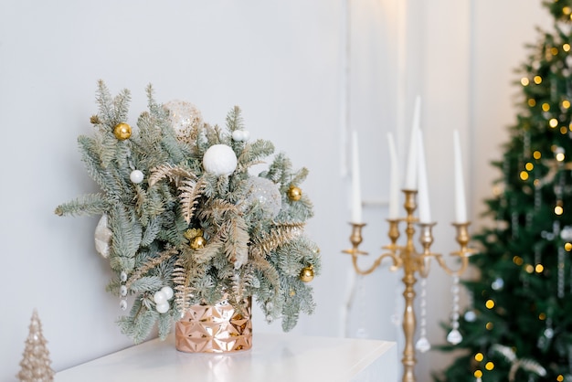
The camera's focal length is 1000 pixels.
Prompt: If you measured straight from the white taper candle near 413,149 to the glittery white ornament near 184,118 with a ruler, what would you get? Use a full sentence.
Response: The real-world distance between the white taper candle near 413,149 and the glittery white ornament near 184,118 is approximately 3.3 feet.

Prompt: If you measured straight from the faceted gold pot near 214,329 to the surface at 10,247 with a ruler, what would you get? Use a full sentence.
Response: The real-world distance between the faceted gold pot near 214,329 and the surface at 10,247 is approximately 1.3 feet.

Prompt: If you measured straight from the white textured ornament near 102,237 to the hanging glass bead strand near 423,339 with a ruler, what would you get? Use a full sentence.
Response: The real-world distance between the white textured ornament near 102,237 and the hanging glass bead strand near 423,339 is approximately 3.9 feet.

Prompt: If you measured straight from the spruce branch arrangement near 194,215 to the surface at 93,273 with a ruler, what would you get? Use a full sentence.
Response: The real-world distance between the spruce branch arrangement near 194,215 and the surface at 93,273 is approximately 0.7 feet.

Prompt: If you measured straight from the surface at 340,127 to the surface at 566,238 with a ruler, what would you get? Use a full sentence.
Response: The real-world distance between the surface at 340,127 and the surface at 566,238 is approximately 3.0 feet.

